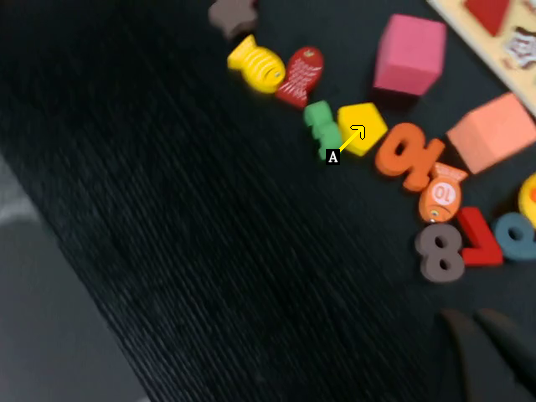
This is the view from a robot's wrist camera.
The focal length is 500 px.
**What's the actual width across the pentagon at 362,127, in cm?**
Around 3.0 centimetres

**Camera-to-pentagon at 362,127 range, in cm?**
Around 34.4 centimetres

